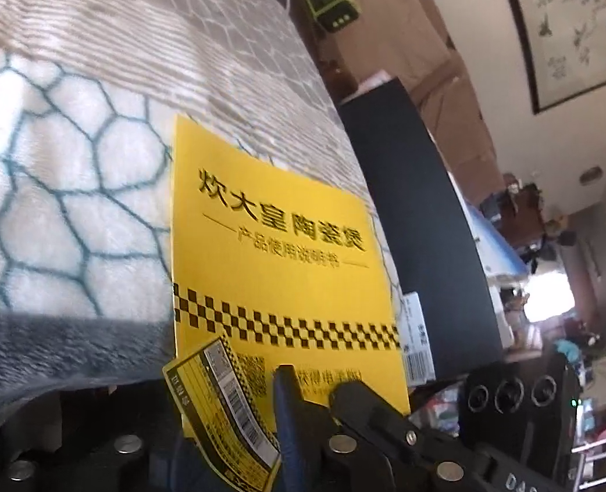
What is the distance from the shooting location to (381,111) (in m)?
0.39

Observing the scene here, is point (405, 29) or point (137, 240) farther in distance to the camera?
point (405, 29)

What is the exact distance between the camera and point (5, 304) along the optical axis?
0.06m

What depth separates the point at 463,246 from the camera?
12.43 inches

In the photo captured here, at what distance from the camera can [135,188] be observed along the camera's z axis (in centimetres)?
10.8

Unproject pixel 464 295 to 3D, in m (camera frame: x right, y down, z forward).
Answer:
(0.151, 0.041, 0.306)

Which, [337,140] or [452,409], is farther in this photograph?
[452,409]

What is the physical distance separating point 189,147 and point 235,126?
0.04m

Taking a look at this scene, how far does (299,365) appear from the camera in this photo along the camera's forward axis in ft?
0.43

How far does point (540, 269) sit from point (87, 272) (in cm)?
457.0

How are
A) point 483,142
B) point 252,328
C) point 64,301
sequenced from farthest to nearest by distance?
point 483,142, point 252,328, point 64,301

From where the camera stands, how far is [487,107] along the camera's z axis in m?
1.76

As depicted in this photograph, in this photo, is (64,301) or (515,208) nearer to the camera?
(64,301)

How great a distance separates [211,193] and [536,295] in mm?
4833

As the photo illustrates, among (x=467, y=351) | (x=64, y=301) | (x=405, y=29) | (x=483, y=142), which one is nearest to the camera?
(x=64, y=301)

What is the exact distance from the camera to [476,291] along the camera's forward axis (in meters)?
0.30

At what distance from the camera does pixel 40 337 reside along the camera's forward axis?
0.07 metres

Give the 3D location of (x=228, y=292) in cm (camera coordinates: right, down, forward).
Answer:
(-2.6, 1.6, 12.3)

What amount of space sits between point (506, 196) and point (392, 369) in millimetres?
3043

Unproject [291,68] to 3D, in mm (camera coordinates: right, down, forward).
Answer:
(-4, -157, 291)

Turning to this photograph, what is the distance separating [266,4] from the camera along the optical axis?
0.33 m

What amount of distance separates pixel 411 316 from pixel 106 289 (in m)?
0.29

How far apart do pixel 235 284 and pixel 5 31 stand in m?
0.14
